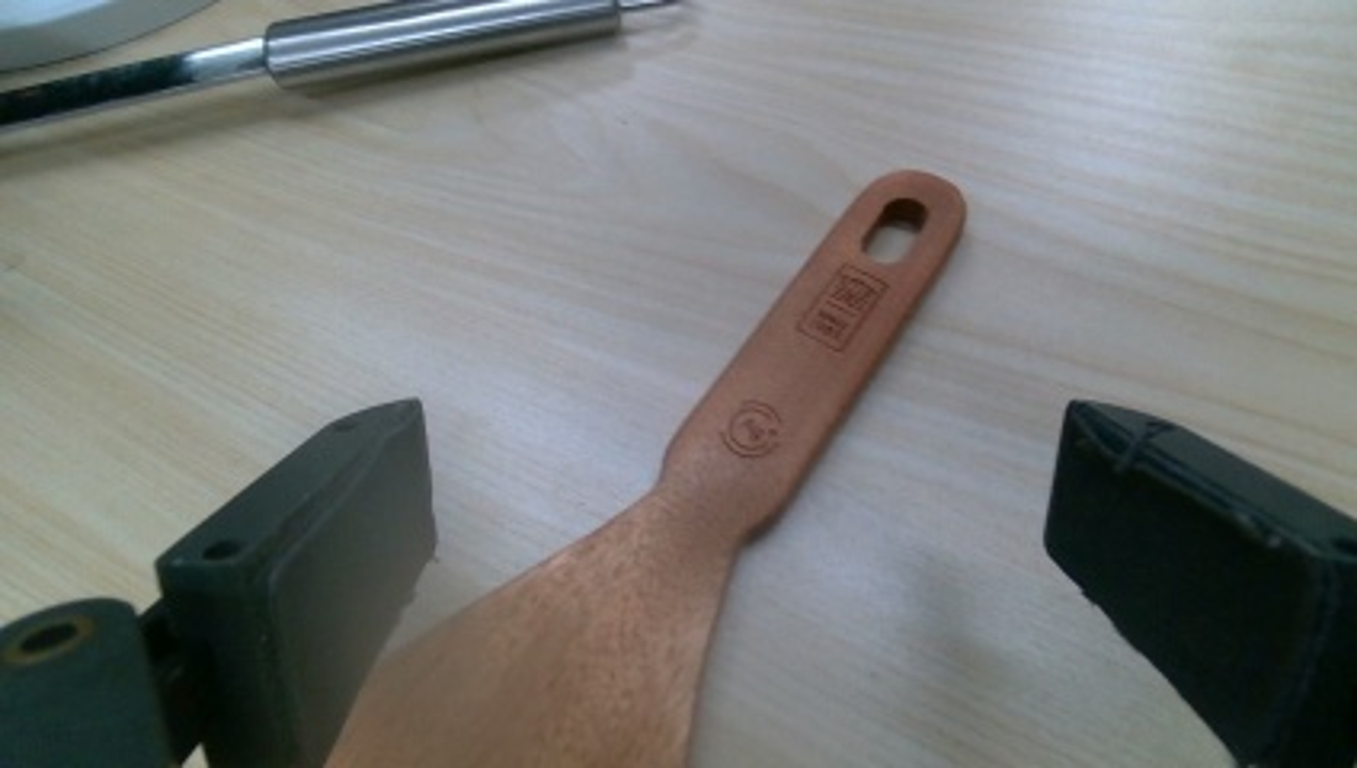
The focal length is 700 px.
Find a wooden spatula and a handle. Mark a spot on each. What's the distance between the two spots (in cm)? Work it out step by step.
Wooden spatula: at (548, 680), depth: about 11.6 cm
Handle: at (750, 440), depth: about 13.0 cm
Gap across the image: about 5.3 cm
Depth gap = 13.0 - 11.6 = 1.4 cm
Total distance = sqrt(gap across the image^2 + depth gap^2) = sqrt(5.3^2 + 1.4^2) = 5.5 cm
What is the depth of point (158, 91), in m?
0.19
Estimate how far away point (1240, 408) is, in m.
0.13
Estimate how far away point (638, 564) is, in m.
0.12
